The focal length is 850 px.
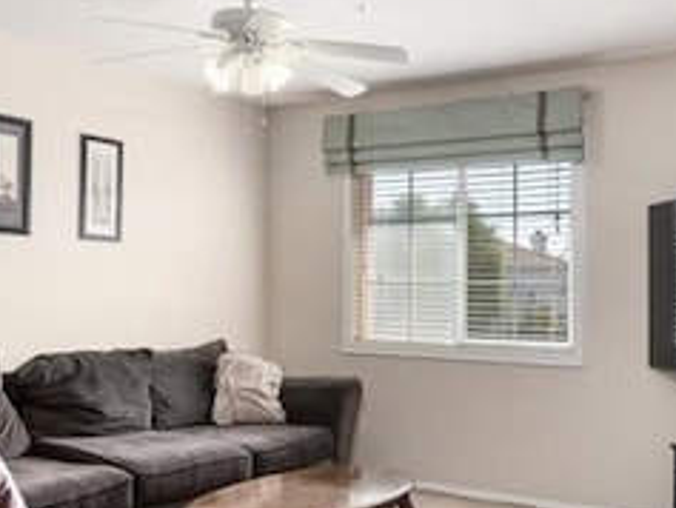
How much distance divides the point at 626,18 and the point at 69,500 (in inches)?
122

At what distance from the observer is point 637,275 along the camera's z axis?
439 centimetres

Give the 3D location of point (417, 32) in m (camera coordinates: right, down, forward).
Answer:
(0.40, -1.05, 4.14)

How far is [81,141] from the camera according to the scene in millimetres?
4816

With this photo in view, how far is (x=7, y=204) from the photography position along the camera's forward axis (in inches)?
175

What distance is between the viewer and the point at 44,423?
13.7 feet

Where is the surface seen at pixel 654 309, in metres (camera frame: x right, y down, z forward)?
(1.64, 0.29, 4.22)

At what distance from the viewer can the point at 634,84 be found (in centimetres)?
444

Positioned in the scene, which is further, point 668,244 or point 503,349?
point 503,349

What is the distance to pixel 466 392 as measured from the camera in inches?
195

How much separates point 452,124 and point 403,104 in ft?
1.51

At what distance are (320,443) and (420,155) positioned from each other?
1.79 metres

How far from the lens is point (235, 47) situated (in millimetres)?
3299

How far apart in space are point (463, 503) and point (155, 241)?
7.72 ft

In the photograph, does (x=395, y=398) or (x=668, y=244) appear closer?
(x=668, y=244)

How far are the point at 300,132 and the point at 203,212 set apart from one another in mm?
832

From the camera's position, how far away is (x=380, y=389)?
17.4ft

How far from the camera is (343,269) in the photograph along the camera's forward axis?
549 centimetres

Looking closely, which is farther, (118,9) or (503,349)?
(503,349)

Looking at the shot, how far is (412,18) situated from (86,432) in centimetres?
245

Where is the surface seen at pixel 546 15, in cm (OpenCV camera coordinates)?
(95, -106, 382)
